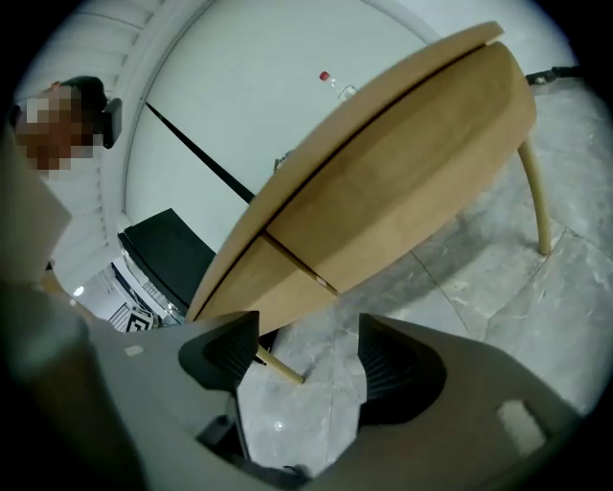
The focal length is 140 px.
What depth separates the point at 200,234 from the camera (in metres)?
1.27

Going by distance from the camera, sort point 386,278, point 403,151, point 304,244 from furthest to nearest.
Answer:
point 386,278
point 304,244
point 403,151

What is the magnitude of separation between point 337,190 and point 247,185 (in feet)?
3.72

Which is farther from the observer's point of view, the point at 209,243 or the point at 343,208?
the point at 209,243

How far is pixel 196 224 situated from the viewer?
48.04 inches

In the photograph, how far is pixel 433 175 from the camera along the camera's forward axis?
0.304 feet

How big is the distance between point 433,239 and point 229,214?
1.33 m

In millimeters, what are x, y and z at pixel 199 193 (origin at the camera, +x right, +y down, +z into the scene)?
(-949, -433, 1062)

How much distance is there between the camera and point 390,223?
0.392 feet

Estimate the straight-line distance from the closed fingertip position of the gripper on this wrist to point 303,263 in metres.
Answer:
0.05

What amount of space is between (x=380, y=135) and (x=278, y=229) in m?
0.12

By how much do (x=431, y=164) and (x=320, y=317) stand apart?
0.69 meters

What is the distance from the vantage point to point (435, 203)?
104 millimetres

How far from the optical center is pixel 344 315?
1.735ft

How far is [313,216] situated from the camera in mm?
124

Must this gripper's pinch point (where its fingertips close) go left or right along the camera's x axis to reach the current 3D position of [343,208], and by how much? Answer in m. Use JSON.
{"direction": "right", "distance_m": 0.037}

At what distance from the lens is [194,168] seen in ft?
3.15

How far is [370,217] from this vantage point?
11.9cm

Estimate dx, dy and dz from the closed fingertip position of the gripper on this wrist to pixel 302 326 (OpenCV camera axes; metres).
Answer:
(-0.022, 0.383, 0.583)

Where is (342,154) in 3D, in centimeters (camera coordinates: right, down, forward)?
(2.6, -6.5, 9.7)

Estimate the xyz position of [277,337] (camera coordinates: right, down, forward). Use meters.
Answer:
(-0.186, 0.575, 0.779)

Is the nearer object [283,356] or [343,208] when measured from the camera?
[343,208]

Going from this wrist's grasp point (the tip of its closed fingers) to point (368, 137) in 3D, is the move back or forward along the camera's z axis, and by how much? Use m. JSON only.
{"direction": "back", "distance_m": 0.019}

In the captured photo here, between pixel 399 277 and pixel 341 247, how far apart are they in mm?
440

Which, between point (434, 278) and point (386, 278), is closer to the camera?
point (434, 278)

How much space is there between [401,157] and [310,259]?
0.12 m

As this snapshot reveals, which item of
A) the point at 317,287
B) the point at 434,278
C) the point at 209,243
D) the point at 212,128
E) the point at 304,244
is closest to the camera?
the point at 304,244
